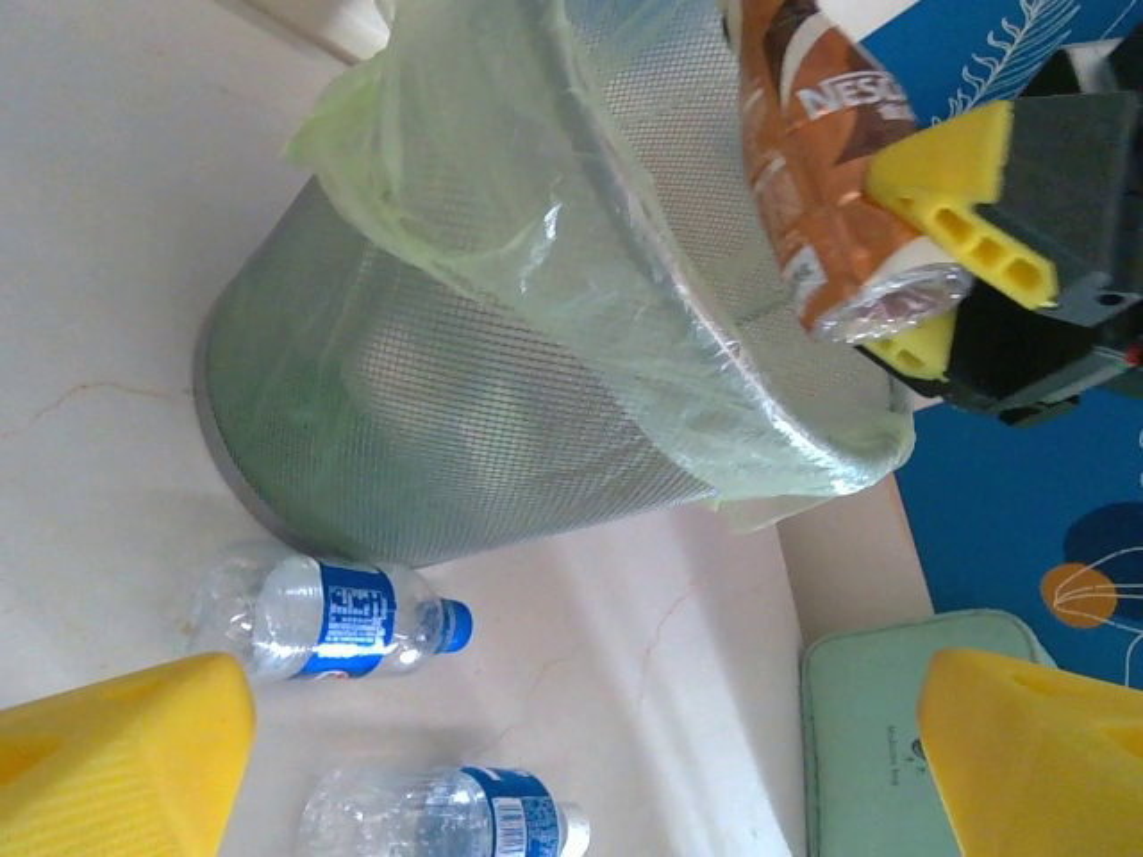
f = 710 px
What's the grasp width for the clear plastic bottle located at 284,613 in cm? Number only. 5.0
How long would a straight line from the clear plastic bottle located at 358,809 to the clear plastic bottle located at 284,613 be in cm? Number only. 12.6
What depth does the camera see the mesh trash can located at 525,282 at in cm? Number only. 19.4
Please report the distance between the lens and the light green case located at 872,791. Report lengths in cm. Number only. 63.1
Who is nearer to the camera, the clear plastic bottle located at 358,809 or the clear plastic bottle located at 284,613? clear plastic bottle located at 284,613
